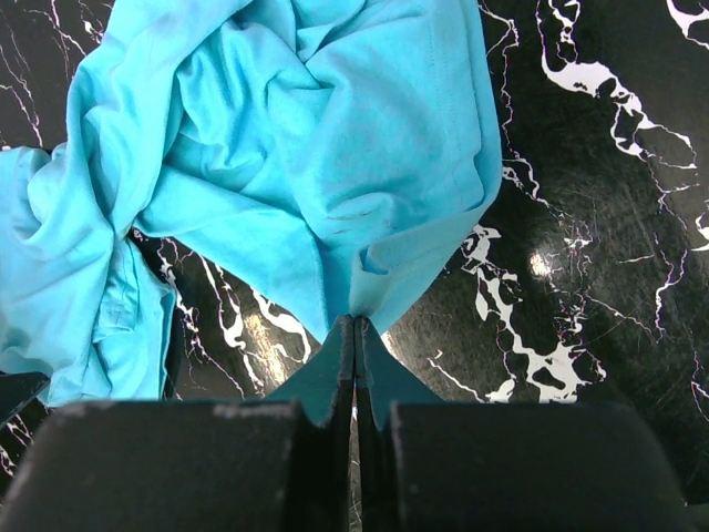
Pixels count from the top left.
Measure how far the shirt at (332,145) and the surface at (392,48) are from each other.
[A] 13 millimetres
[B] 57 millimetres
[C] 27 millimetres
[B]

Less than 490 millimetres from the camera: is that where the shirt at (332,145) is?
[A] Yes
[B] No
[A]

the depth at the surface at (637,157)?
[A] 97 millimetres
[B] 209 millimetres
[B]

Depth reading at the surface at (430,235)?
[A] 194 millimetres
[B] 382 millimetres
[A]

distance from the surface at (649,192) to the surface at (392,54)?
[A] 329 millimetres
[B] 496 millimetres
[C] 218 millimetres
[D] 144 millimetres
[D]

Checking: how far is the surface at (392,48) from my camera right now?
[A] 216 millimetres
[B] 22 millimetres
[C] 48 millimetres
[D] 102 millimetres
[A]

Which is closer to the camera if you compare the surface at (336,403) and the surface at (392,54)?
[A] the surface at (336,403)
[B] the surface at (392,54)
[A]

